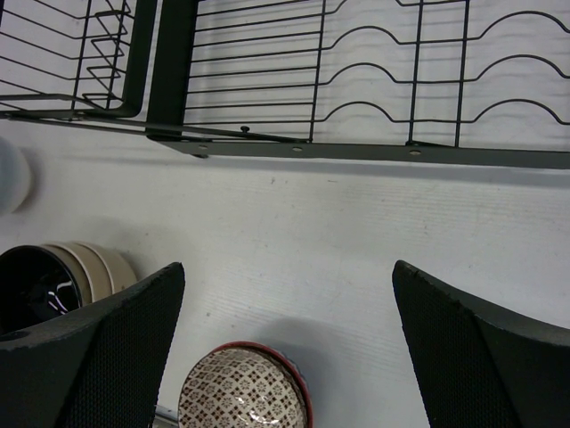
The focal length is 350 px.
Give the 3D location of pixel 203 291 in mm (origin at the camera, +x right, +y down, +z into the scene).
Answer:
(-97, 78, 383)

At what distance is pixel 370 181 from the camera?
32.9cm

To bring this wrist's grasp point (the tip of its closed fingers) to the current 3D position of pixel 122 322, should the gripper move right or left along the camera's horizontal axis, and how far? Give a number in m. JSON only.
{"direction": "left", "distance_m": 0.044}

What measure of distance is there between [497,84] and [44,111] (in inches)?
15.47

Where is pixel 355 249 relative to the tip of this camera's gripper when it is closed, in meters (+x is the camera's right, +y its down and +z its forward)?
(0.061, 0.010, 0.180)

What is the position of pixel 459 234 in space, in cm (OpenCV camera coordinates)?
(14.4, 1.2, 30.1)

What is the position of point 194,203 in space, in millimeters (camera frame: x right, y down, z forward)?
(-109, -18, 393)

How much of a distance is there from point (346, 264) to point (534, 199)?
0.543ft

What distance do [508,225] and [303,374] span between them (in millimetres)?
229

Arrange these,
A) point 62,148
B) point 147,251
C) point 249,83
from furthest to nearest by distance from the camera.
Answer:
point 62,148, point 147,251, point 249,83

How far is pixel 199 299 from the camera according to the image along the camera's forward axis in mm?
384

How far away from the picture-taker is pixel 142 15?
0.27 meters

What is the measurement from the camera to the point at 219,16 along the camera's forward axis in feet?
1.27

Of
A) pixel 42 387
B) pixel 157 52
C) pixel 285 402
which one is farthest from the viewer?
pixel 157 52

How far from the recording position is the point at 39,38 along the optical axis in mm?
500

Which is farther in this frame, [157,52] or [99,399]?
[157,52]

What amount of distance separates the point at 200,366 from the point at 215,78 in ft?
0.96

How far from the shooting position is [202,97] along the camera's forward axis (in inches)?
15.30

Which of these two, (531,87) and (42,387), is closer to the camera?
(42,387)

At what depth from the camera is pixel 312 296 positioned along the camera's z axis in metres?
0.34

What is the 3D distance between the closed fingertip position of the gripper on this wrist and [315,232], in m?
0.20

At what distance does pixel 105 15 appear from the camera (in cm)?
43.1

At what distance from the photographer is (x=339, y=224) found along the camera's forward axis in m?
0.34

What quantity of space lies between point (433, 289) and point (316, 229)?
9.34 inches

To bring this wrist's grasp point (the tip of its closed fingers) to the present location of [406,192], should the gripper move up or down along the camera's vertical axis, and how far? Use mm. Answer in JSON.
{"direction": "up", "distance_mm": 43}

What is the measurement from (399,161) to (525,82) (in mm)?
118

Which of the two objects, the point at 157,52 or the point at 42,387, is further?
the point at 157,52
